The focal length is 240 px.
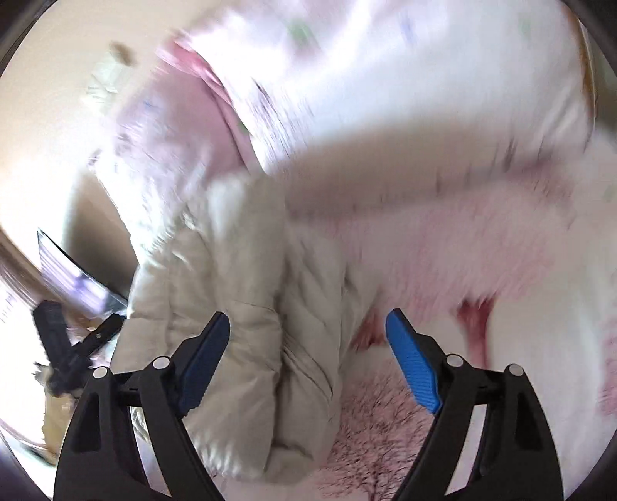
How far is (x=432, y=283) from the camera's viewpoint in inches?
8.50

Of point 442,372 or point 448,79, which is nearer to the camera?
point 442,372

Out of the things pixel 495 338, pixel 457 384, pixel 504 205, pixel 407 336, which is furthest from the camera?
pixel 504 205

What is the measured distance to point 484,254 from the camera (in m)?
0.20

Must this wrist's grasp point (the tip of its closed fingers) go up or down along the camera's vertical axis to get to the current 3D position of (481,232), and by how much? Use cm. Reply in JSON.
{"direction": "up", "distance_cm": 5.6}

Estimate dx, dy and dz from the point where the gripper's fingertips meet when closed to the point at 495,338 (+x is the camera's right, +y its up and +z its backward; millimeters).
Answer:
(168, -41, -18)

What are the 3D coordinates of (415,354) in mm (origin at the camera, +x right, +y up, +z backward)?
(43, -40, -78)

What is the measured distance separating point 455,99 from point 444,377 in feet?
0.89

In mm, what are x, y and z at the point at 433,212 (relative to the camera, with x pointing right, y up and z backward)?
(164, 48, -265)

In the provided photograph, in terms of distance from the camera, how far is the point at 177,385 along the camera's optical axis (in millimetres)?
64

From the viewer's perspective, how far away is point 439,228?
9.71 inches

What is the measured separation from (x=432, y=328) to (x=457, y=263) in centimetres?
7.3

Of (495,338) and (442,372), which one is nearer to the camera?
(442,372)

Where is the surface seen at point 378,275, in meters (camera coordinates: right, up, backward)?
(0.085, -0.028, -0.257)

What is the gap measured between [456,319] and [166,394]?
0.735 ft

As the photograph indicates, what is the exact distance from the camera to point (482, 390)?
54 millimetres

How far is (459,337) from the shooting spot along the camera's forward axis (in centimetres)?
17.0

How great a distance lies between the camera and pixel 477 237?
0.688 feet

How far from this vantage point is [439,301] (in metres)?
0.20

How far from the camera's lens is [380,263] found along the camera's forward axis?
0.877 feet

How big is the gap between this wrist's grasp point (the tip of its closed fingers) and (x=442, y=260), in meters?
0.18

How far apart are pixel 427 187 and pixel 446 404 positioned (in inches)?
11.92

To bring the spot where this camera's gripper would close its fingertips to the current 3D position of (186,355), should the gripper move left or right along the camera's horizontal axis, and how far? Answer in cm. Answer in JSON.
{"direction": "left", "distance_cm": 4.5}

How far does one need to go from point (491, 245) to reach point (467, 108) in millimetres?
155

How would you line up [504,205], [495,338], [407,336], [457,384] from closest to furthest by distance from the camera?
[457,384]
[407,336]
[495,338]
[504,205]
